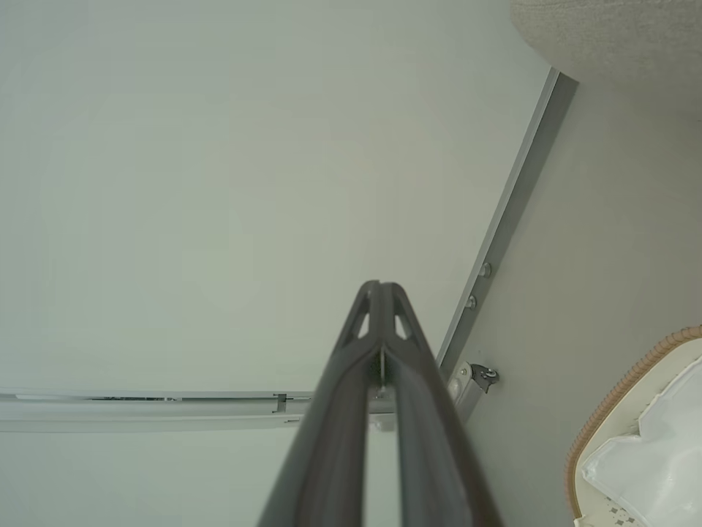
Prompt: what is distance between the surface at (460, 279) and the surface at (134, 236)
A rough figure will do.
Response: I get 27 inches.

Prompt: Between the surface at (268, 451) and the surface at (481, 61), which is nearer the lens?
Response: I'd say the surface at (481, 61).

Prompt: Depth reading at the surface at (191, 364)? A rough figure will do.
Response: It's about 34 inches away.

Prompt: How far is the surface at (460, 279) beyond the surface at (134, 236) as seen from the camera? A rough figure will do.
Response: Close to 7 inches.

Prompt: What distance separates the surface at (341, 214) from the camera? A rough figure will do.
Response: I'd estimate 28 inches.

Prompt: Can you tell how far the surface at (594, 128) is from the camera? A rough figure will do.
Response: 23 inches from the camera.

